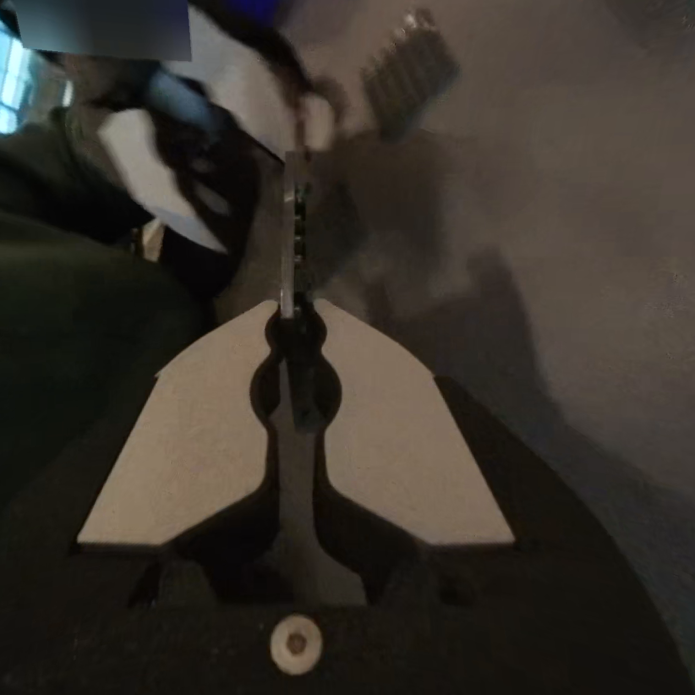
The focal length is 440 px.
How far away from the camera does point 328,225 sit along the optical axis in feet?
0.900

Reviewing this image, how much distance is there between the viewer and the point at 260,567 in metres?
0.251

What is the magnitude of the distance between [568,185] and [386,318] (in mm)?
93

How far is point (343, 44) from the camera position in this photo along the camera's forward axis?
305 millimetres

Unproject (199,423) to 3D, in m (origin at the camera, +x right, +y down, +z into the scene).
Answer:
(-0.029, 0.014, 0.081)

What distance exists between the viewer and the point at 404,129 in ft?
0.791

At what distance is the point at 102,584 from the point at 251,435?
0.032 m

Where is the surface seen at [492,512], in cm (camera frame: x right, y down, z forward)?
(2.1, 2.5, 7.2)

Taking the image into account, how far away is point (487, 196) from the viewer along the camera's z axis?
0.195 m

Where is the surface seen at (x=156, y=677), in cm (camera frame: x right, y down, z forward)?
(-2.1, 3.5, 4.6)

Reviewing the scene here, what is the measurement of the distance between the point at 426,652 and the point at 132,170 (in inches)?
8.78

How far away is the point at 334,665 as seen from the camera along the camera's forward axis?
0.161 ft

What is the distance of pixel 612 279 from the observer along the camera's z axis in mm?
155

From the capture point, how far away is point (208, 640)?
4.9 centimetres

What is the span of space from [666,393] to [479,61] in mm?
169

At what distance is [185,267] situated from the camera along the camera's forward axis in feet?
1.277
